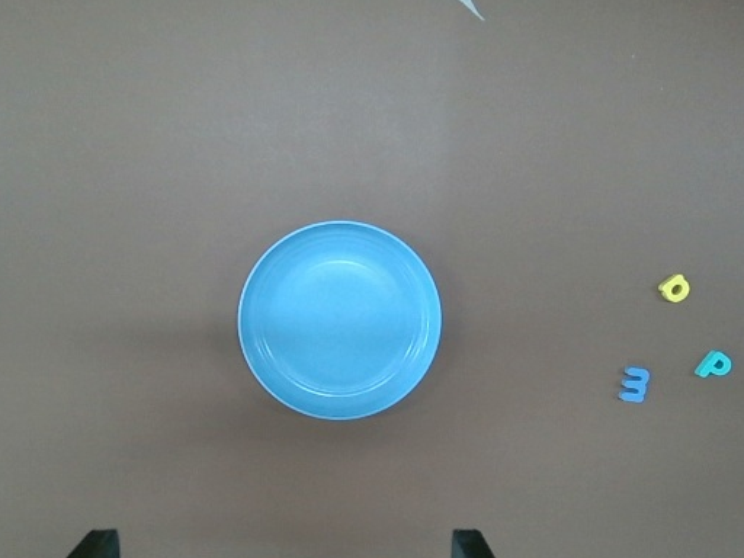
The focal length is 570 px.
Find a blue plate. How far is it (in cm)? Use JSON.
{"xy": [339, 311], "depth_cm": 56.2}
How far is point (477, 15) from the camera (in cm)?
51.5
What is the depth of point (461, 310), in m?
0.57
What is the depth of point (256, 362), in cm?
55.4
